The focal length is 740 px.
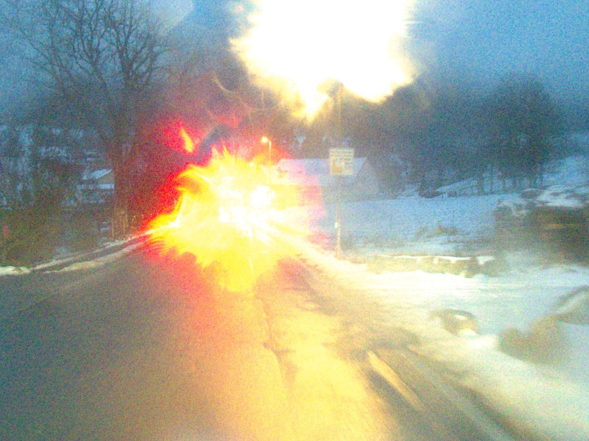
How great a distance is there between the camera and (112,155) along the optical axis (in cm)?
4547

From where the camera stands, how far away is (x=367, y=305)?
1164 centimetres

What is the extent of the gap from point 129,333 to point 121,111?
1538 inches

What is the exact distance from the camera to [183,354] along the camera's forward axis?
24.6 feet

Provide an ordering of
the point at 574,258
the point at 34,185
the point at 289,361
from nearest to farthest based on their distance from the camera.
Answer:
the point at 289,361 < the point at 574,258 < the point at 34,185

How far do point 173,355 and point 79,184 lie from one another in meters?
23.5

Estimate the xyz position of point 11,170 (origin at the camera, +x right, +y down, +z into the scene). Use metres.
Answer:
(-11.59, -1.94, 29.83)

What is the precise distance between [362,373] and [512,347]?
5.10 ft

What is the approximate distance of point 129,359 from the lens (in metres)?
7.22

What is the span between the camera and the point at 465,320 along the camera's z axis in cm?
850

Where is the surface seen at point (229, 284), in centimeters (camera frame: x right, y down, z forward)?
(-125, 118, 1425)

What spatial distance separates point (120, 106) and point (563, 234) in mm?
32699

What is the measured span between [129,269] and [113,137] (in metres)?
29.2

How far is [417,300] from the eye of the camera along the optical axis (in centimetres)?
1172

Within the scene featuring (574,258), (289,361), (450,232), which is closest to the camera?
(289,361)

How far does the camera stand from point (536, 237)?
86.6ft

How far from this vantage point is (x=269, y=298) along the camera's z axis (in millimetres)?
12347

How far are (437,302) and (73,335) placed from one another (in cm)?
550

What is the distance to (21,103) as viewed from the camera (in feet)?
154

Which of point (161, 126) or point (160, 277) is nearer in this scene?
point (160, 277)

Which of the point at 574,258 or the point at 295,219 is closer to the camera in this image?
the point at 574,258

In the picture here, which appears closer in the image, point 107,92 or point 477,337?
point 477,337

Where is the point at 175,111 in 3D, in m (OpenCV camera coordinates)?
(-7.51, -6.53, 46.25)
